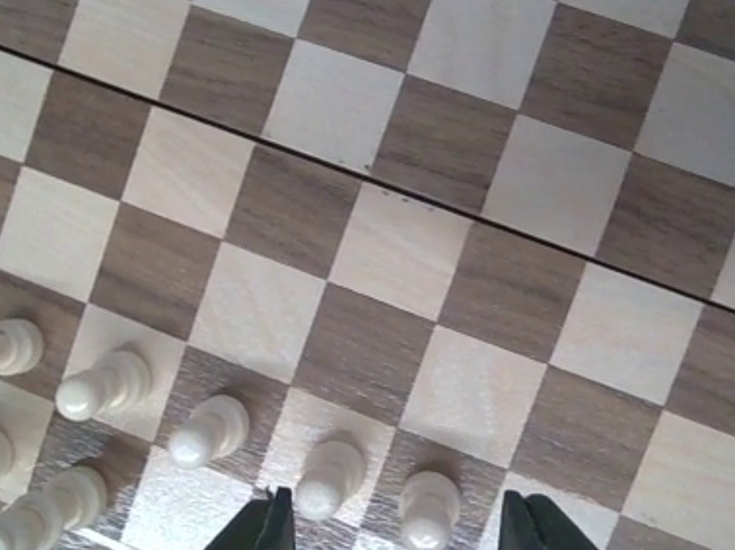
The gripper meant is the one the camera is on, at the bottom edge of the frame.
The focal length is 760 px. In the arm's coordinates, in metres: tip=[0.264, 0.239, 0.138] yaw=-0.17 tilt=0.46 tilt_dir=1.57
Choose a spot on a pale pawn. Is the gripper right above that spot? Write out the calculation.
Pale pawn: at (8, 348)
Where the gripper would land: (429, 398)
Offset right in the picture ~ -0.111 m
Offset up in the picture ~ 0.013 m
Picture right, in the arm's axes = (cos(yaw), sin(yaw)) = (cos(-0.17), sin(-0.17)) = (0.986, -0.169)
Picture up, in the arm's axes = (-sin(yaw), cos(yaw)) = (0.169, 0.986)
Move = offset right * picture right + offset up * picture up = -0.111 * (0.986, -0.169) + 0.013 * (0.169, 0.986) = (-0.107, 0.032) m
Goal = tip + move = (0.264, 0.239) + (-0.107, 0.032) = (0.157, 0.271) m
Length of the move = sqrt((-0.107)**2 + 0.032**2) = 0.112 m
Lined up (within 0.02 m)? 0.112 >= 0.02, so no
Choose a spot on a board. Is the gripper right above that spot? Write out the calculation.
Board: at (708, 444)
Where the gripper would land: (429, 398)
Offset right in the picture ~ 0.070 m
Offset up in the picture ~ -0.011 m
Picture right, in the arm's axes = (cos(yaw), sin(yaw)) = (cos(-0.17), sin(-0.17)) = (0.986, -0.169)
Picture up, in the arm's axes = (-sin(yaw), cos(yaw)) = (0.169, 0.986)
Move = offset right * picture right + offset up * picture up = 0.070 * (0.986, -0.169) + (-0.011) * (0.169, 0.986) = (0.067, -0.023) m
Goal = tip + move = (0.264, 0.239) + (0.067, -0.023) = (0.331, 0.216) m
Length of the move = sqrt(0.067**2 + (-0.023)**2) = 0.071 m
Lined up (within 0.02 m)? 0.071 >= 0.02, so no
